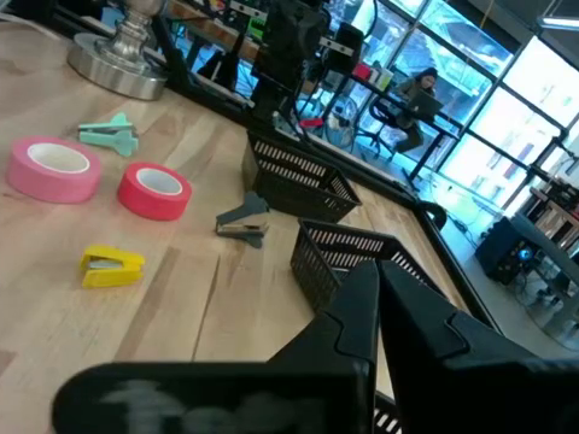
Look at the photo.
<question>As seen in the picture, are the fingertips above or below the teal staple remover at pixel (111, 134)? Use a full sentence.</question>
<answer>In the picture, the fingertips are below the teal staple remover at pixel (111, 134).</answer>
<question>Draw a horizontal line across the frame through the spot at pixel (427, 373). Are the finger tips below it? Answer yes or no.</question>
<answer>No.</answer>
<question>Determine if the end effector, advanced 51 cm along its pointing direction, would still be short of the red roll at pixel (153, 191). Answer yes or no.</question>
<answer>No</answer>
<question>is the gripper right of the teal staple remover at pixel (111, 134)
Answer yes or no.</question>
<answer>Yes</answer>
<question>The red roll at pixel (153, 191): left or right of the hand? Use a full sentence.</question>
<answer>The red roll at pixel (153, 191) lies to the gripper's left.</answer>
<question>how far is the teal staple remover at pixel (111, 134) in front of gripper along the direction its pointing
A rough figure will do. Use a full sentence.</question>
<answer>The remaining forward travel before the fingers are even with the teal staple remover at pixel (111, 134) is 32 cm.</answer>
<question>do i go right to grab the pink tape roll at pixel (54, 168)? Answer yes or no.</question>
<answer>No</answer>
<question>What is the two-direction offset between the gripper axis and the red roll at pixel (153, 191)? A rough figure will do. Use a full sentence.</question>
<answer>To center the red roll at pixel (153, 191) on the tool axis, the gripper moves 19 cm left and 5 cm down.</answer>
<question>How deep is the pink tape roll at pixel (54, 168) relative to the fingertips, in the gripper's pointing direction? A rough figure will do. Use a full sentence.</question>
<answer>The fingertips would draw even with the pink tape roll at pixel (54, 168) after a forward move of 20 cm.</answer>
